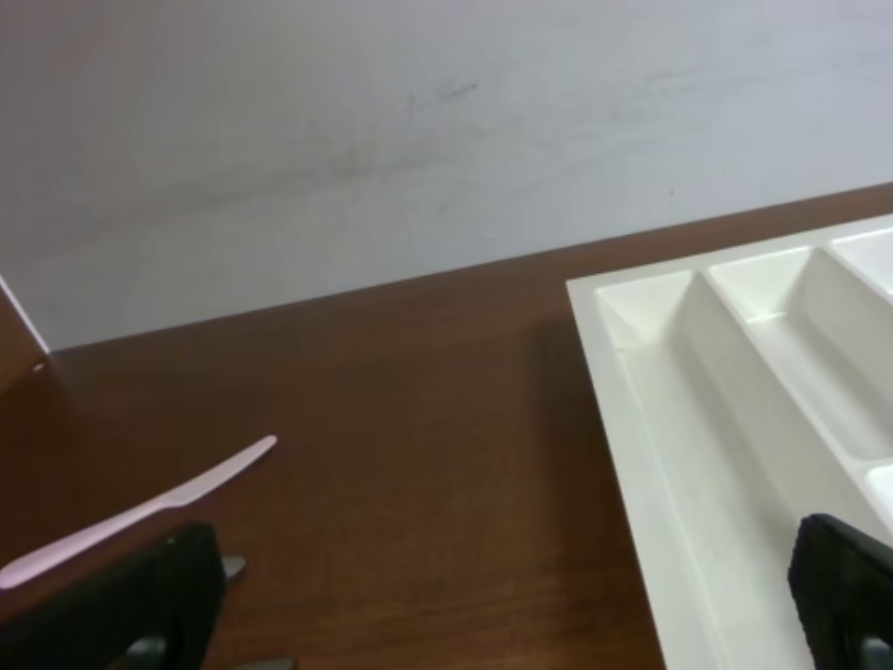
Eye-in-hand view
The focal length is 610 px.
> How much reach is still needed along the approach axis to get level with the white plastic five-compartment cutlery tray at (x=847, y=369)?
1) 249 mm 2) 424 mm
1
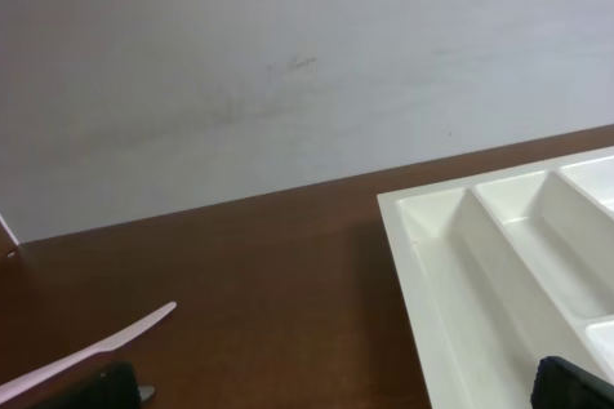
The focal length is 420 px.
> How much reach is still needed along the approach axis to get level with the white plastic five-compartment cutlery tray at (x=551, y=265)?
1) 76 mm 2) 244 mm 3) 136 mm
2
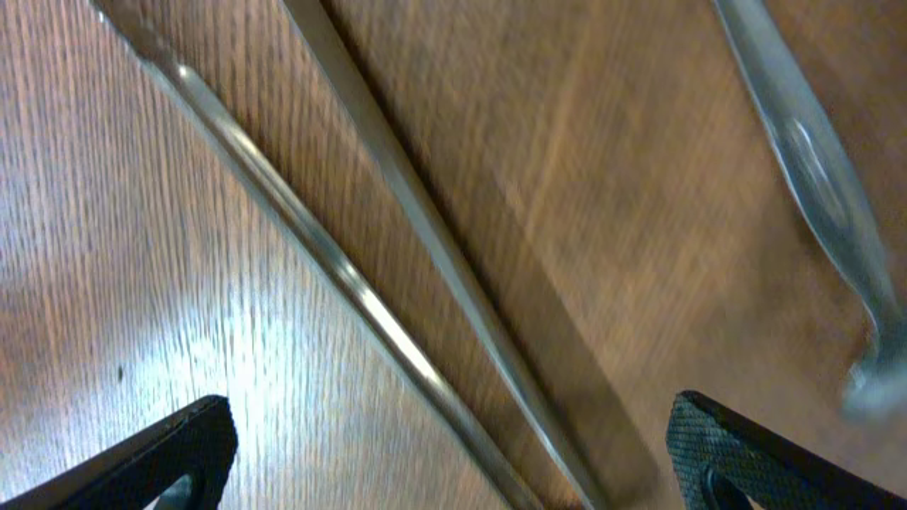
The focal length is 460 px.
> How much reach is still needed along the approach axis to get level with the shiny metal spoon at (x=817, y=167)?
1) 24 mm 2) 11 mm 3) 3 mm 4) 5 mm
1
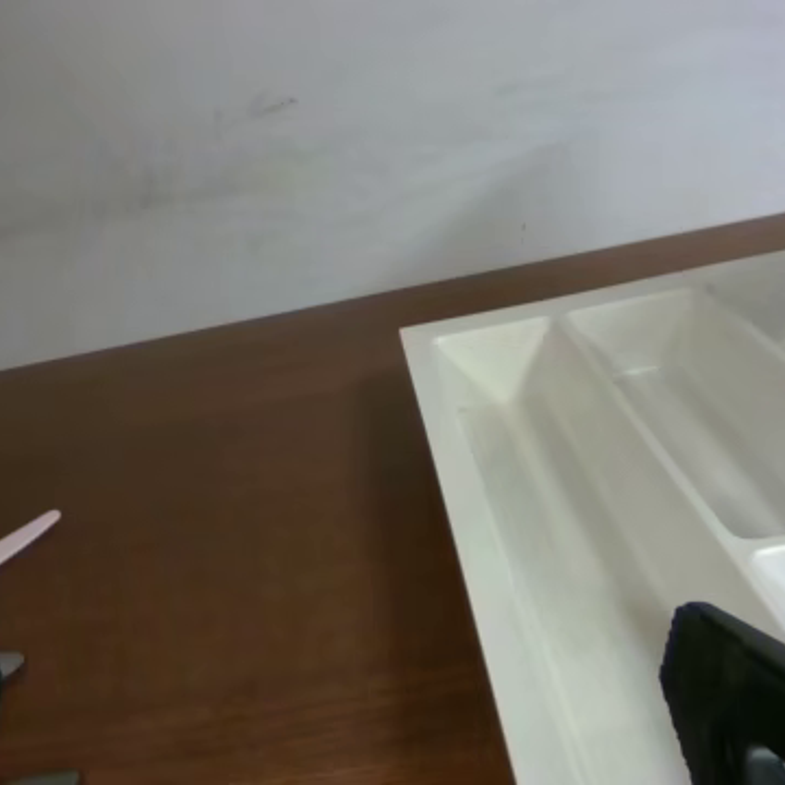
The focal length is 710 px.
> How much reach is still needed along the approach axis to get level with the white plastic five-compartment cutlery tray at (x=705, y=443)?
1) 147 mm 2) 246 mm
2
